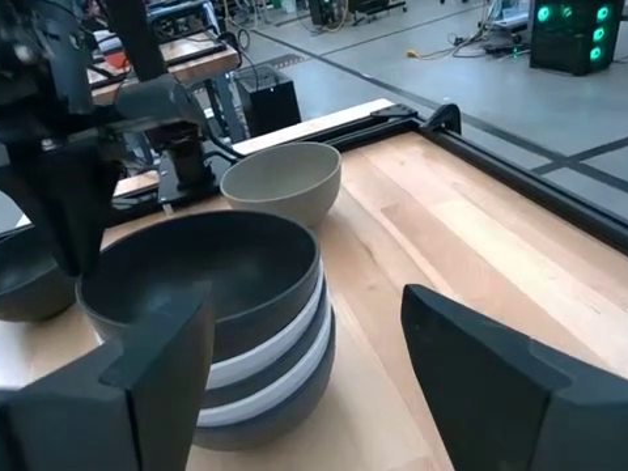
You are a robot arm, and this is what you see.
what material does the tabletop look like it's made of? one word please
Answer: wood
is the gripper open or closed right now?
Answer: it's open, with a wide gap between its two fingers.
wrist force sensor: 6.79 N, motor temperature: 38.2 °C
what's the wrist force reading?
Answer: 6.79 N
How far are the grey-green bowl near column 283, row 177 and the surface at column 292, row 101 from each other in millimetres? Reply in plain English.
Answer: The surface at column 292, row 101 lies at a distance from the grey-green bowl near column 283, row 177 of about 1774 mm.
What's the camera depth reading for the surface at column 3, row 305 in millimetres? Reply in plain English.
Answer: Seen from the camera, the surface at column 3, row 305 lies at a depth of 416 mm.
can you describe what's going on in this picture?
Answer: a stack of dark and light bowls sits on a wooden table between two dark gripper fingers, with a beige bowl behind it and another dark bowl off to the left. part of a black robot arm reaches in from the upper left. in the background there's a grey floor with cables, equipment and a black box with glowing green lights.
